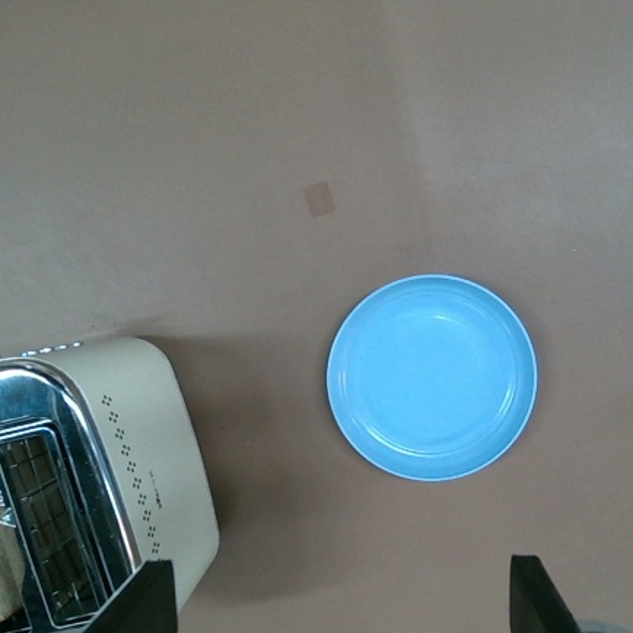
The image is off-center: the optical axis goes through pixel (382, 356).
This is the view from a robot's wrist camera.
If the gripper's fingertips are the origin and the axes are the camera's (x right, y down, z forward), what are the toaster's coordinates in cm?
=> -17.6, 2.1, 25.2
